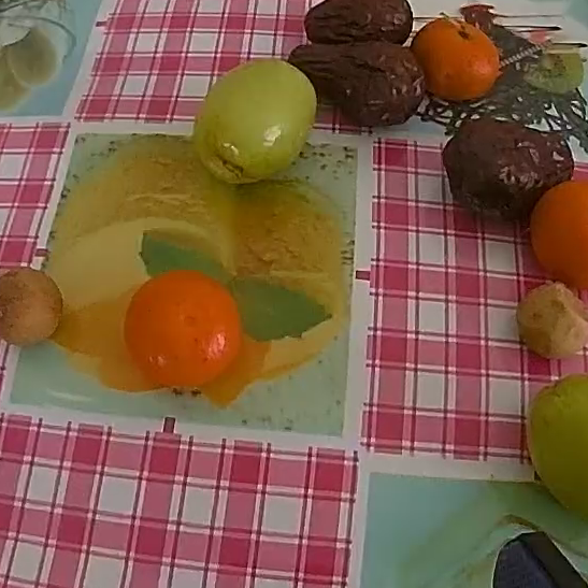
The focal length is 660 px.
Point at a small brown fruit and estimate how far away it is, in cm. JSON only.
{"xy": [27, 306], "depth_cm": 21.0}
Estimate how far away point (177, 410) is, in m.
0.214
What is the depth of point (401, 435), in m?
0.204
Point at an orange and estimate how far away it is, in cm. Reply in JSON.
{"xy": [582, 229], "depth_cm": 19.2}
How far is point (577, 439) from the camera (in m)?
0.169
